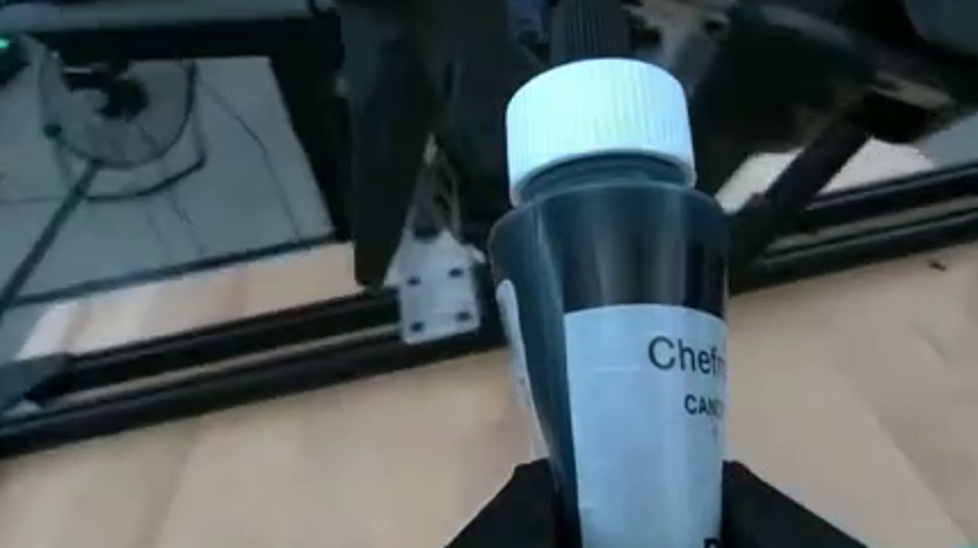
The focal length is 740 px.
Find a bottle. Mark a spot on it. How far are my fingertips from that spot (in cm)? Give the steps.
Where the fingertips would meet: pixel (623, 481), depth ≈ 11.0 cm
Bottle: pixel (606, 245), depth ≈ 9.0 cm
Forward = object depth − fingertip depth = 9.0 − 11.0 = -2.0 cm
Right of the fingertips ≈ -0.4 cm
Down from the fingertips ≈ -3.2 cm
Distance = √(forward² + right² + down²) = √((-2.0)² + (-0.4)² + (-3.2)²) = 3.8 cm
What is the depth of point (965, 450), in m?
0.39
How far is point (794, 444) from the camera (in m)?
0.41
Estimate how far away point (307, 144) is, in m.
0.83
